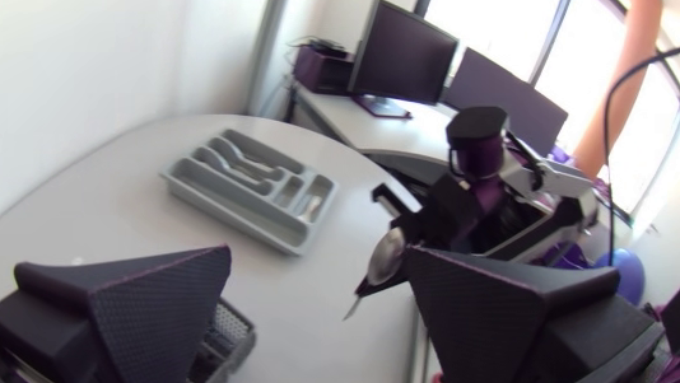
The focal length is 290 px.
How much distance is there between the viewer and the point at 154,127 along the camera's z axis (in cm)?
73.3

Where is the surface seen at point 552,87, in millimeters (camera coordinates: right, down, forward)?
(1866, -864, 1887)

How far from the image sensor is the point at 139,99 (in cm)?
68.1

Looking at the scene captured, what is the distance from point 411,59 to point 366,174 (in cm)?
78.3

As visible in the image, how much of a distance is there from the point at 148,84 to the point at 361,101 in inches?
41.50

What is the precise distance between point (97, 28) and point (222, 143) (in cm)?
46.1

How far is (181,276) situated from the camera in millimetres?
73

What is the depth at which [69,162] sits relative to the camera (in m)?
0.49

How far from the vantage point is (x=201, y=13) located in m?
0.75

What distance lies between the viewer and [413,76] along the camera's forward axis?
4.591 ft

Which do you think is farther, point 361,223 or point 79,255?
point 361,223

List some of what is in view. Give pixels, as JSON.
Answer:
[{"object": "basket", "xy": [224, 344]}]

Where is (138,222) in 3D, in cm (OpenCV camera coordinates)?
(-40.4, 6.7, 47.7)

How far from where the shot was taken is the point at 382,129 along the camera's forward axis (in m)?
1.30

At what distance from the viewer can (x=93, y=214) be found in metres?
0.43

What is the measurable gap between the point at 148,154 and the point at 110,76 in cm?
24.4

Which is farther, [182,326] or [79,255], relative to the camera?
[79,255]

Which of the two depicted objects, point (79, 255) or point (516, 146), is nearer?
point (516, 146)
